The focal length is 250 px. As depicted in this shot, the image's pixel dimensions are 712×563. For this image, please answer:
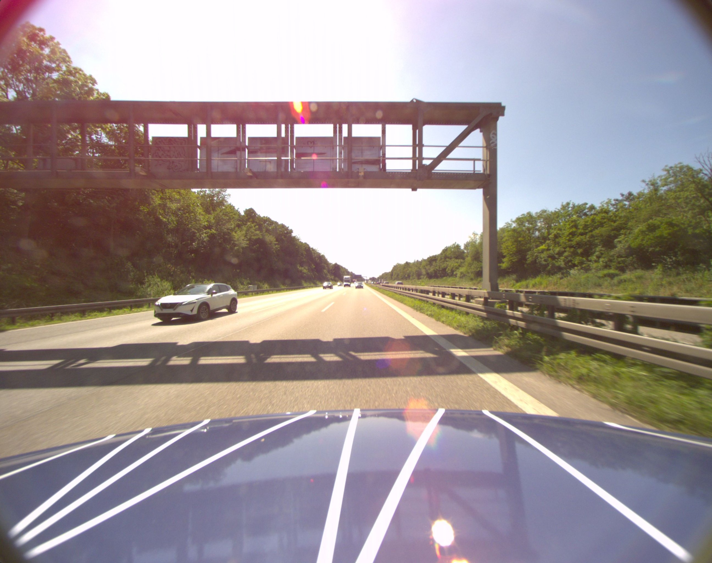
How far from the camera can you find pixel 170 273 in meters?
27.5

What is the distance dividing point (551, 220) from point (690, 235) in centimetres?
2205

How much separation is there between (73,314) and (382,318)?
1820 cm

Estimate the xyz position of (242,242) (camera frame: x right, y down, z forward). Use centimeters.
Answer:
(-1965, -707, 4285)

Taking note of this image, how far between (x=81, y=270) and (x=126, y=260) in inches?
266

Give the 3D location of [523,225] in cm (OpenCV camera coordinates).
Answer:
(2954, -1045, 4431)

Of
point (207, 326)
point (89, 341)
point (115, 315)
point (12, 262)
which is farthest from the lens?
point (12, 262)

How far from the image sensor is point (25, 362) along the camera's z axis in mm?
5740

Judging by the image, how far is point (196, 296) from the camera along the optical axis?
11.4m

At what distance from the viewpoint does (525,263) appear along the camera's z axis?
4856 centimetres

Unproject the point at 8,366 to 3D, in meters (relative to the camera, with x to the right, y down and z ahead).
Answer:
(-7.63, 1.79, 5.47)

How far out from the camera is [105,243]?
26.4m

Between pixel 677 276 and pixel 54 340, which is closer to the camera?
pixel 54 340

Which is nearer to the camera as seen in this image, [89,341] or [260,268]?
[89,341]

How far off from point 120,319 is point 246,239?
1439 inches

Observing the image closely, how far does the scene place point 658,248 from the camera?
89.3ft

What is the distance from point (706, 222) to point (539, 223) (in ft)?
69.7

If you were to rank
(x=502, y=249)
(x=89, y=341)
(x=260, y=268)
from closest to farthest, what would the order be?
1. (x=89, y=341)
2. (x=502, y=249)
3. (x=260, y=268)

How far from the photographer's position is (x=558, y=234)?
3797cm

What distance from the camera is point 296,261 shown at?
7734cm

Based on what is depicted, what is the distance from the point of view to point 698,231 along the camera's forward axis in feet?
72.1

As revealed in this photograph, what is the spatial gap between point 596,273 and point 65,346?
44.7 metres

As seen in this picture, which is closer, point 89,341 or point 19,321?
point 89,341
